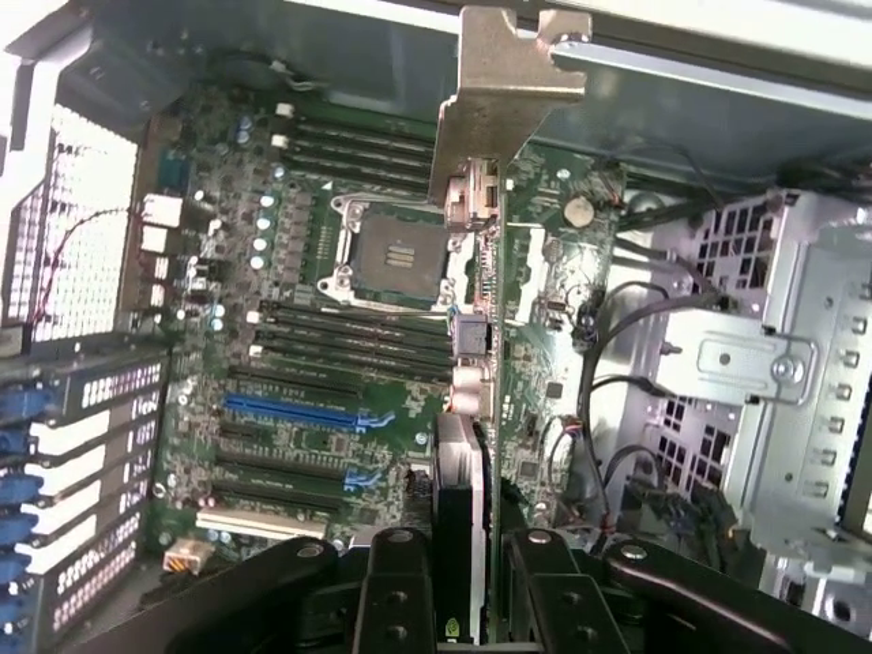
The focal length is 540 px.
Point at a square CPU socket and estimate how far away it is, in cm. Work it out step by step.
Position in the image: (401, 255)
Opposite edges: (354, 248), (444, 265)
Size in pixels = sqrt((444 - 354)^2 + (265 - 248)^2) = 92 px
True size ≈ 6.1 cm
Depth = focal length * true size / size in pixels = 540 * 6.1 / 92 = 35.8 cm
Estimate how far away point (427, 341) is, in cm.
36.7
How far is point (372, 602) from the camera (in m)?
0.08
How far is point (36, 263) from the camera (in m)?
0.23
